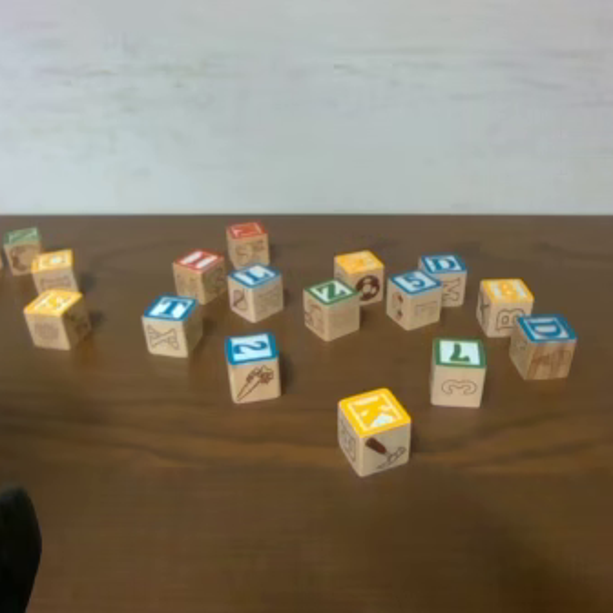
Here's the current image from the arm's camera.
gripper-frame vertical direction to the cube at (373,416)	down
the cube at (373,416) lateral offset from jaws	2.2 centimetres right
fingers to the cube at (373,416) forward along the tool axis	19.1 centimetres
